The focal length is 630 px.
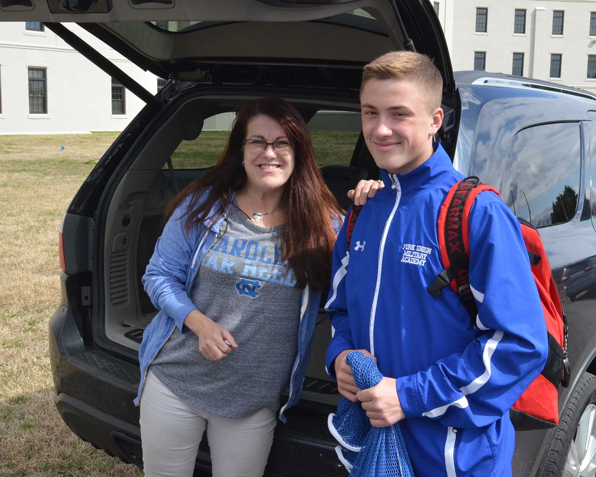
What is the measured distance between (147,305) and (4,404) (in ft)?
4.41

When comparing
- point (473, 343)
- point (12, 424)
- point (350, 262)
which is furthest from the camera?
point (12, 424)

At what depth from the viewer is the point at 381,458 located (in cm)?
157

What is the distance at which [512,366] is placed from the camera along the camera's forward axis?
1.46 meters

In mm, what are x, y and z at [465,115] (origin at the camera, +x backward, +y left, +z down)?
(-2170, -573, -420)

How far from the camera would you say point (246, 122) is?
219 cm

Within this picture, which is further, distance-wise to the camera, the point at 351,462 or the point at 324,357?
the point at 324,357

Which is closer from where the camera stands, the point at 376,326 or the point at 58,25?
the point at 376,326

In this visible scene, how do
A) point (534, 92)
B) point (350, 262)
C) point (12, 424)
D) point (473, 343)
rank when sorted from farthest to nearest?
1. point (12, 424)
2. point (534, 92)
3. point (350, 262)
4. point (473, 343)

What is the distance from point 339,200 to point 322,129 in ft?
1.19

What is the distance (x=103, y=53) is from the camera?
1093 inches

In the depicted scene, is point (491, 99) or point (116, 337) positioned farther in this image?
point (116, 337)

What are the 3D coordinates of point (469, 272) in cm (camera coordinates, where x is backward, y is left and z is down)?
(-149, -40, 8)

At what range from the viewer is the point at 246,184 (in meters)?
2.29

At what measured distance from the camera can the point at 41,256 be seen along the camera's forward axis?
6.96m

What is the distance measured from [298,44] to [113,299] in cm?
143

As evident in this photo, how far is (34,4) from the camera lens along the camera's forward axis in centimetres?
193

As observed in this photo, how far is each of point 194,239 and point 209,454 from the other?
0.79 metres

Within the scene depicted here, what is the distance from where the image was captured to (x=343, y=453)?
1813 mm

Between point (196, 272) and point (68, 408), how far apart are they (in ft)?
3.31

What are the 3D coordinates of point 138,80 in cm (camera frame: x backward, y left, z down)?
(-3172, 799, -793)

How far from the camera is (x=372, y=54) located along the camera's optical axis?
8.09 feet

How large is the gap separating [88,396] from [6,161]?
52.5 ft
